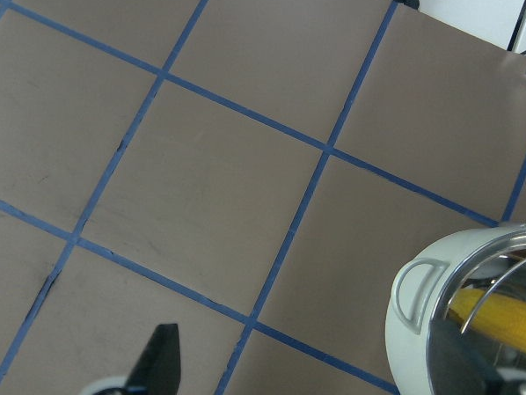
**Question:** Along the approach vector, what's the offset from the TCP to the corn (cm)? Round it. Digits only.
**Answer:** 24

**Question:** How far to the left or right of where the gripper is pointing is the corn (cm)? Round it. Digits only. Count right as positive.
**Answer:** 24

